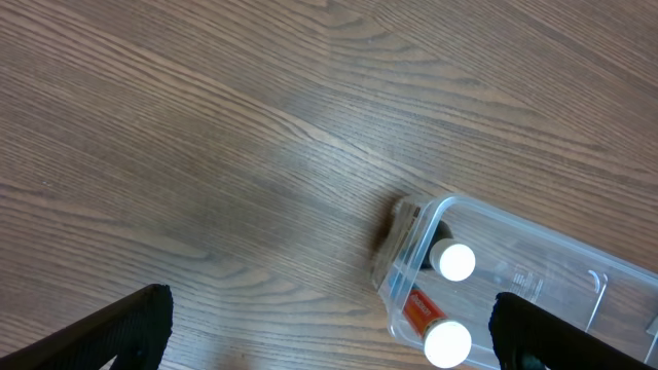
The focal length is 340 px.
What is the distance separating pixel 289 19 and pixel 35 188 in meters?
0.288

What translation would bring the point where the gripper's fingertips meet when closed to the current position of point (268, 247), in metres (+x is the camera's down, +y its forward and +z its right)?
(0.029, 0.250, -0.063)

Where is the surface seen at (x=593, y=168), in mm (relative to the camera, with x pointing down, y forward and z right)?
(-22, 401, 319)

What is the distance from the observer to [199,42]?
318mm

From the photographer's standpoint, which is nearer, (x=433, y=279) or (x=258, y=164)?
(x=258, y=164)

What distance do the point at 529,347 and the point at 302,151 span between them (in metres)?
0.285

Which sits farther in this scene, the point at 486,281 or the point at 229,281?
the point at 486,281

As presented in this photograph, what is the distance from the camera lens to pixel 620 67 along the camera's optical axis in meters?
0.395

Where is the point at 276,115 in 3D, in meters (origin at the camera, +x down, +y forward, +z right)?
(-0.071, 0.335, -0.055)

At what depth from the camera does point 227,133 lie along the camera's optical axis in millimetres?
329

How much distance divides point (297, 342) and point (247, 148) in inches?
8.41

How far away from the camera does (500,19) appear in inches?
14.39

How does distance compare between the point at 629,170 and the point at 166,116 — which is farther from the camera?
the point at 629,170

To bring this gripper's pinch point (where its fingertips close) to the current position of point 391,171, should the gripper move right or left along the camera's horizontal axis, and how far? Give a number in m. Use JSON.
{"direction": "right", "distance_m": 0.066}

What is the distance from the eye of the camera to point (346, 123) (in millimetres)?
348

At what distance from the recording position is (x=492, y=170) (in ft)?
1.244

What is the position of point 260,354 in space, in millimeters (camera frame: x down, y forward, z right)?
(179, 354, -74)

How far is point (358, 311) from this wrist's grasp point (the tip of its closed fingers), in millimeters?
293

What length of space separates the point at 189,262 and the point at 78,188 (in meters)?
0.124

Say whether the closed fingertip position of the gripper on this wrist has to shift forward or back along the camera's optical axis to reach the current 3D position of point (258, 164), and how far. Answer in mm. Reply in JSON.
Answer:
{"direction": "forward", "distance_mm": 242}

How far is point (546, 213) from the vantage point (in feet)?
1.298

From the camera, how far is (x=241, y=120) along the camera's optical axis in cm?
33.0

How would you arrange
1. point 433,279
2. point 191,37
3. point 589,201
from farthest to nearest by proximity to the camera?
1. point 589,201
2. point 433,279
3. point 191,37

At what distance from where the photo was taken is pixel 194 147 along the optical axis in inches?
12.82

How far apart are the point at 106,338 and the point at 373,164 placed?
0.307 m

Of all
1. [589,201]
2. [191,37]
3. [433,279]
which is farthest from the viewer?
[589,201]

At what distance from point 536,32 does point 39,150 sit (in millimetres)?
525
